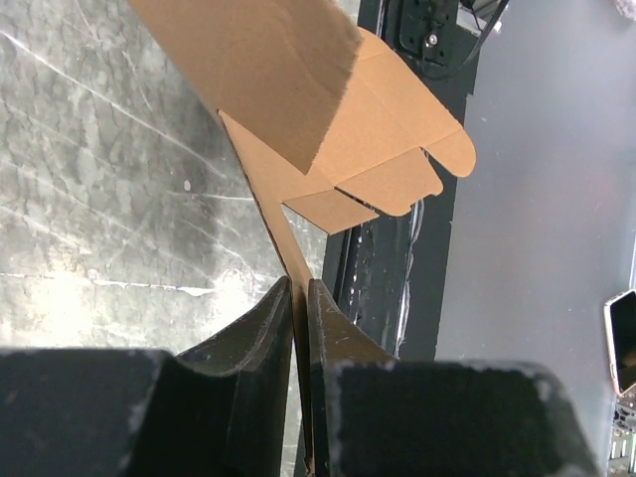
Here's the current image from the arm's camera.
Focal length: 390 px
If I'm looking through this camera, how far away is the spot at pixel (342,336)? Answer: 9.0 centimeters.
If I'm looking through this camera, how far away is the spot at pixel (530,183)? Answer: 48.6 centimeters.
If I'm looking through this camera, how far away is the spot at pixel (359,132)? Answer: 36.5 centimeters.
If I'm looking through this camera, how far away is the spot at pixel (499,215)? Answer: 46.6 centimeters.
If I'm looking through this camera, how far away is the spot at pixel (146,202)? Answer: 30.5 centimeters.
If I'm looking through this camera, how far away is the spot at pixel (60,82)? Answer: 27.6 centimeters.
